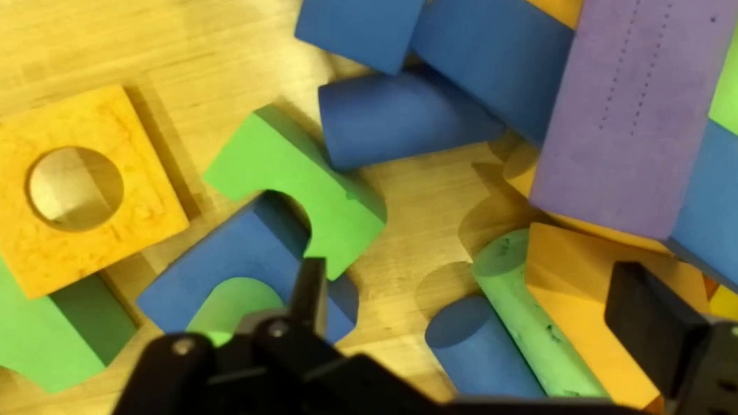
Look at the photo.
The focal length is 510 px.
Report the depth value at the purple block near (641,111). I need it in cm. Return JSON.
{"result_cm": 14}
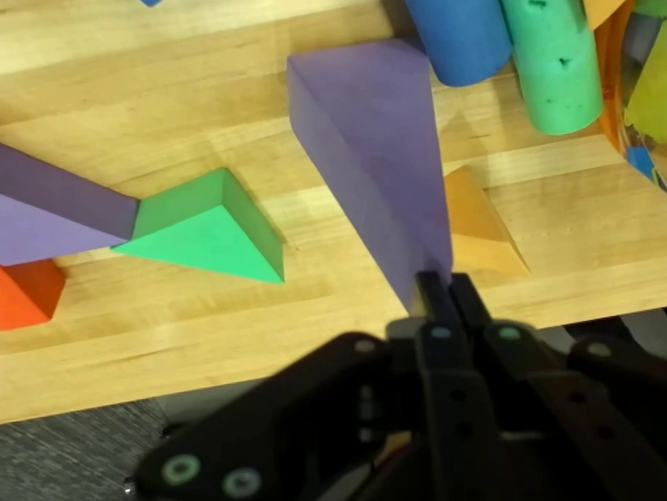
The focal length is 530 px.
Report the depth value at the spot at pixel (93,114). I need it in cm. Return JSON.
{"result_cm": 28}
